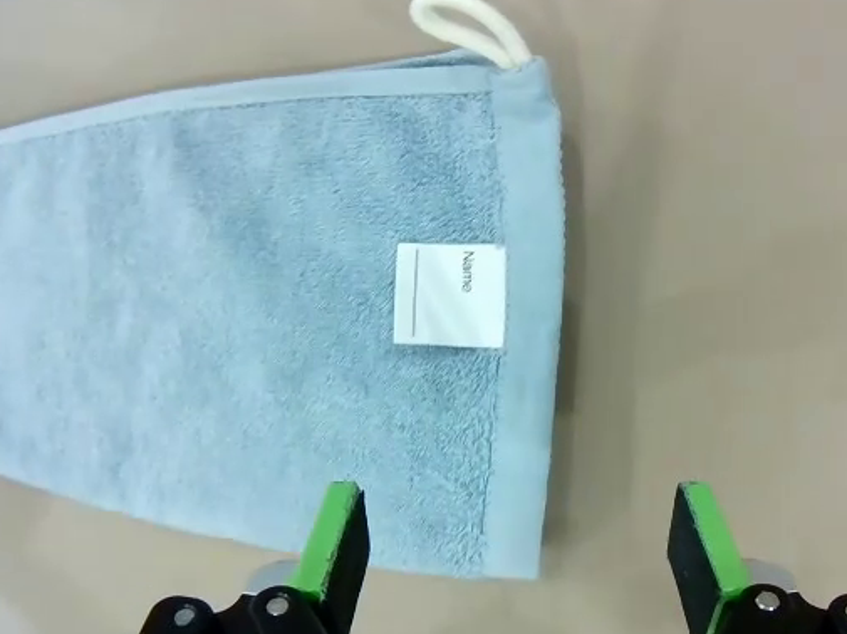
**Tell me the width of the white tag at pixel 452,292 in the real world.**
Roughly 3.5 cm.

